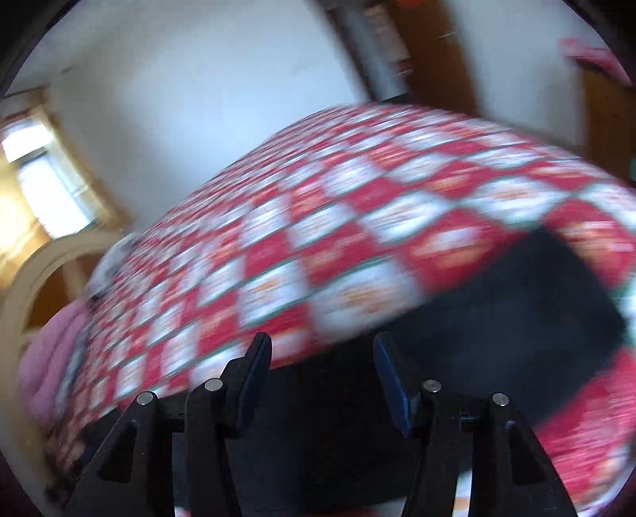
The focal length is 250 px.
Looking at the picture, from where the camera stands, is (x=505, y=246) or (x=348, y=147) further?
(x=348, y=147)

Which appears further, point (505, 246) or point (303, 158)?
point (303, 158)

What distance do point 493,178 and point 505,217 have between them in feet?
0.30

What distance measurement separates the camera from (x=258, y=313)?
0.950 feet

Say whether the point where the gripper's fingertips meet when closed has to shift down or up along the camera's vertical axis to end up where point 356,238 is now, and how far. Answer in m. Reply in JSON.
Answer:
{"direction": "up", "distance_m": 0.080}

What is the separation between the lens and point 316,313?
239mm

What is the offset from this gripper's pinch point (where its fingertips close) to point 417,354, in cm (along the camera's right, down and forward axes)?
(6.7, 1.9, 2.4)

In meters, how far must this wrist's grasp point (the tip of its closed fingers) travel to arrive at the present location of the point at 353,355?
0.07

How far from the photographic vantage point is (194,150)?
1866 millimetres

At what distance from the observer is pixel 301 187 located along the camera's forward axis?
20.34 inches

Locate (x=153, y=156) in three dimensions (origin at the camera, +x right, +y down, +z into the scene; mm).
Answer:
(-1596, -1117, 1736)

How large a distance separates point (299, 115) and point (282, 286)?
2252 millimetres

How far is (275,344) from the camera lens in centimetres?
24.0

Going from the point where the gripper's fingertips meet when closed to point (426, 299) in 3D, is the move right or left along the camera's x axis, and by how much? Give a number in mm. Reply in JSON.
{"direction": "right", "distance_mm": 83}

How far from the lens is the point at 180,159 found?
1861 mm

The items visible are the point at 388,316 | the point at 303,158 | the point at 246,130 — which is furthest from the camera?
the point at 246,130

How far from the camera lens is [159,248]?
79.3 cm

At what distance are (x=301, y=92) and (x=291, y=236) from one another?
2.17 meters

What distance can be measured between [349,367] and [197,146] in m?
2.40

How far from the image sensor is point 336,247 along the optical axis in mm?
303

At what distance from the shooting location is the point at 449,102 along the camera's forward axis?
5.688 feet

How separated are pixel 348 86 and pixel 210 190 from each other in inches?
73.09

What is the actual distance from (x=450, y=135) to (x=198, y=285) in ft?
2.02

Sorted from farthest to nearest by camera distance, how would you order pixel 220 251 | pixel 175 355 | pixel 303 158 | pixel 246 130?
pixel 246 130
pixel 303 158
pixel 220 251
pixel 175 355

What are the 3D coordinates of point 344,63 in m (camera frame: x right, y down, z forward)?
(0.239, -2.025, 1.701)

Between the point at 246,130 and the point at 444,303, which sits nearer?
the point at 444,303

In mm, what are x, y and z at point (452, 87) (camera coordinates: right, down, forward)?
(1253, -1763, 1545)
